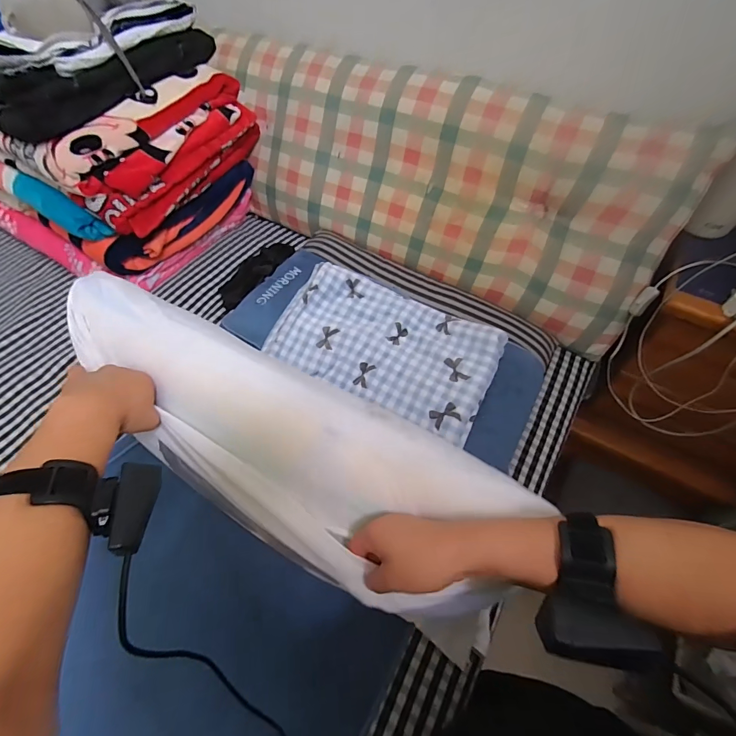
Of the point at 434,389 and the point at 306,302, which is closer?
the point at 434,389

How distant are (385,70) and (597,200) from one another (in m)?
0.563

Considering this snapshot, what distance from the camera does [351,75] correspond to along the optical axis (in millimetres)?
887

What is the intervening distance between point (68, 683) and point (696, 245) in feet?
4.560

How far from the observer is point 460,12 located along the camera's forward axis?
88.9 centimetres

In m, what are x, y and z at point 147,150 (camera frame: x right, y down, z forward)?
(-0.471, -0.465, 0.793)

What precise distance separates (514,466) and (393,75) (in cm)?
89.7

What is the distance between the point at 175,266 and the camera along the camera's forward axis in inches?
40.41

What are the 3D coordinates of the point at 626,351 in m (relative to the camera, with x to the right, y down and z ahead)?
(0.579, -0.036, 0.829)

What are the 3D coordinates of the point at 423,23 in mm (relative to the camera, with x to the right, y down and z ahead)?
(142, -885, 951)

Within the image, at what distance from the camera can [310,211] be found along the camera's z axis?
104.2cm

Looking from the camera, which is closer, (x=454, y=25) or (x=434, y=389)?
(x=434, y=389)

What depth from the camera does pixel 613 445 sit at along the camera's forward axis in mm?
1009

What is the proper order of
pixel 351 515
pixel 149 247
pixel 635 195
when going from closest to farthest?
pixel 351 515, pixel 635 195, pixel 149 247

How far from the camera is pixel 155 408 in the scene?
43.5 centimetres

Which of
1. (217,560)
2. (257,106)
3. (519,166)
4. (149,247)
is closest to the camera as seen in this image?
(217,560)

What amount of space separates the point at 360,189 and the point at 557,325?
591 mm

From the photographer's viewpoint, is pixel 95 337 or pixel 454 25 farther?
pixel 454 25

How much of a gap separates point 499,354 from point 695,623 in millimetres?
542

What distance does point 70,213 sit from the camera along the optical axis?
2.673ft

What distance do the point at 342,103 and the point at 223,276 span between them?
52.3 cm

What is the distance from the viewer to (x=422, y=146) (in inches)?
33.48

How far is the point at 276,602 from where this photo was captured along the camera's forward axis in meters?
0.599
